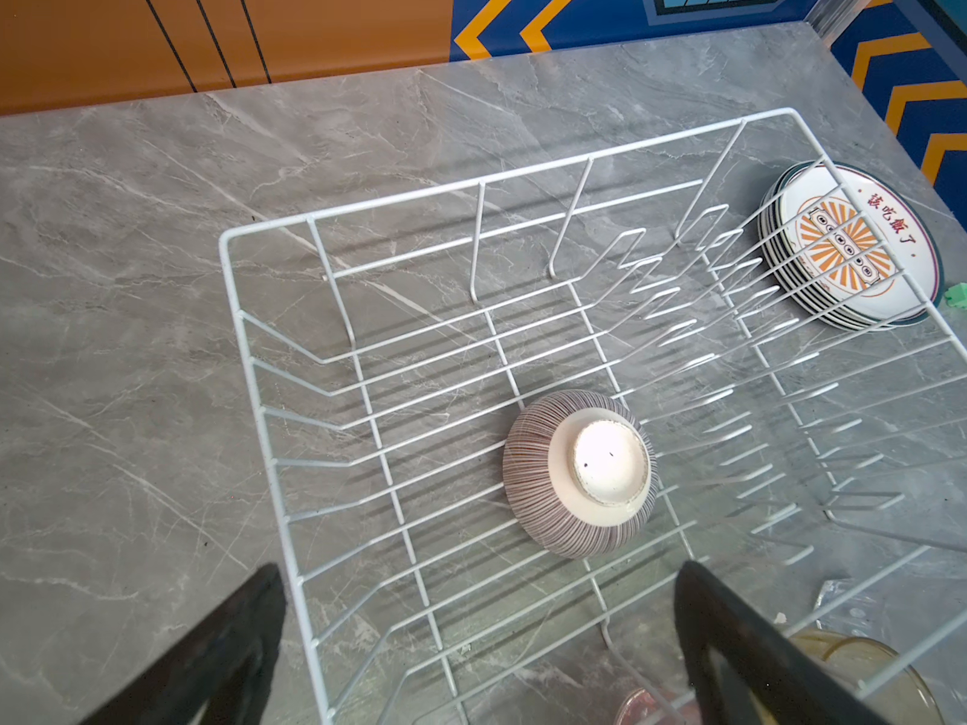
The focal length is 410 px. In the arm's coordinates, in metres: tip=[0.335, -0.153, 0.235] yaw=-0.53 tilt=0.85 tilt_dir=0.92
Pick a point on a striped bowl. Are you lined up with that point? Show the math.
Striped bowl: pixel (581, 481)
Where the gripper would land if it went straight down: (433, 548)
Gap right in the image: about 0.082 m
Gap up in the image: about 0.036 m
Image right, in the arm's axes = (cos(yaw), sin(yaw)) = (cos(-0.53), sin(-0.53)) = (0.863, -0.506)
Image up, in the arm's axes = (-sin(yaw), cos(yaw)) = (0.506, 0.863)
Move = gap right * image right + gap up * image up = 0.082 * (0.863, -0.506) + 0.036 * (0.506, 0.863) = (0.089, -0.010) m
Goal = tip + move = (0.335, -0.153) + (0.089, -0.010) = (0.424, -0.163) m
Distance to move = sqrt(0.089^2 + (-0.010)^2) = 0.090 m
Lined up (within 0.02 m)? 0.090 >= 0.02, so no
